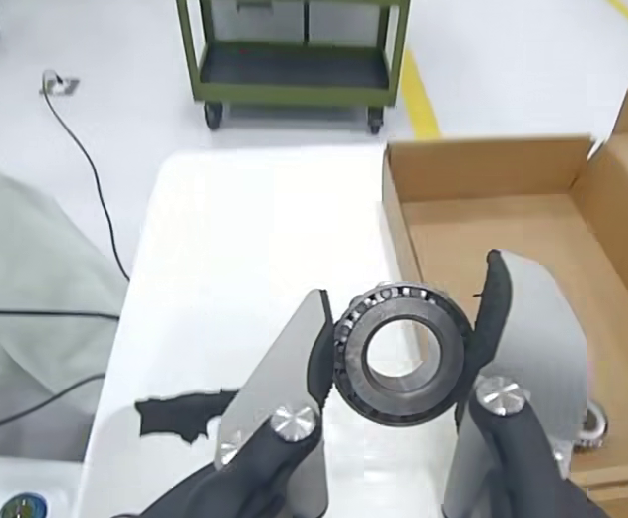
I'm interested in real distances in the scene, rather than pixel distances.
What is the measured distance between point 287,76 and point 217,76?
210 mm

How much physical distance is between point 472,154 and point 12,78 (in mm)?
1830

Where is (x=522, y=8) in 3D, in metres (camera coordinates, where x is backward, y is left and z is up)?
(-2.187, -0.981, 1.204)

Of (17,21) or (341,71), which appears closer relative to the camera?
(341,71)

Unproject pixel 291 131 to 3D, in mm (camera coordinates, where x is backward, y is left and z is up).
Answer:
(-1535, 70, 396)

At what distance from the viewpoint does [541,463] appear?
0.07 m

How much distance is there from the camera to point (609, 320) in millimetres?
362

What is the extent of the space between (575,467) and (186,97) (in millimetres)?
1651

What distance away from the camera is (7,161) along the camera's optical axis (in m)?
1.45

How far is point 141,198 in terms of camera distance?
4.360 feet

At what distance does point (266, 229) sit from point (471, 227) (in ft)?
0.64

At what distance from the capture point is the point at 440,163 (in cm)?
44.7

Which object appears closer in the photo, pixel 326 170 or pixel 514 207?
pixel 514 207

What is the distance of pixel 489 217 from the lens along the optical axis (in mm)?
454

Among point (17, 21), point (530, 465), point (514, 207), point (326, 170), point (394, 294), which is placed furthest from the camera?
point (17, 21)

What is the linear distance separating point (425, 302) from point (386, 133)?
147.1cm

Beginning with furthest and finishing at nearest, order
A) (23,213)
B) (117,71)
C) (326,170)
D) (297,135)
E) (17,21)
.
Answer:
(17,21) → (117,71) → (297,135) → (23,213) → (326,170)

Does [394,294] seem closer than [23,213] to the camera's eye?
Yes

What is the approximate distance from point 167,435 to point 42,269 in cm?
38.3

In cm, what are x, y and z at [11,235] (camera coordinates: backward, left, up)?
(-55.0, 32.1, 2.5)

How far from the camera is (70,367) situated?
0.57 metres

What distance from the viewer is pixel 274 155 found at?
540 mm

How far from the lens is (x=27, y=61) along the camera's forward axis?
184.1cm
